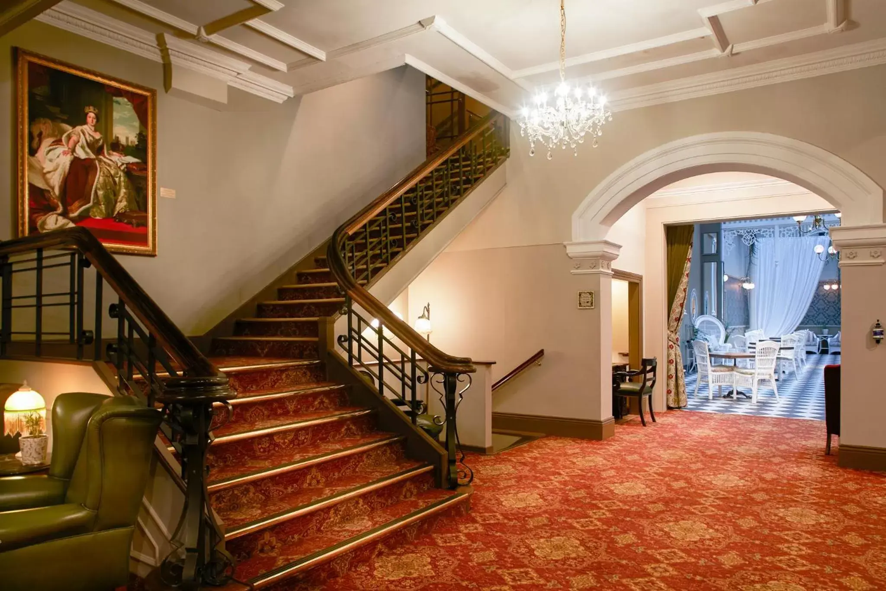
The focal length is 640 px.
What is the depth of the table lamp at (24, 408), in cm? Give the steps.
Endpoints: (25, 381), (25, 436)
Actual span ≈ 32.2 cm
Apparent span = 436 - 381 = 55 px
Distance from the camera = focal length · actual span / apparent span = 640 · 32.2 / 55 = 374.7 cm
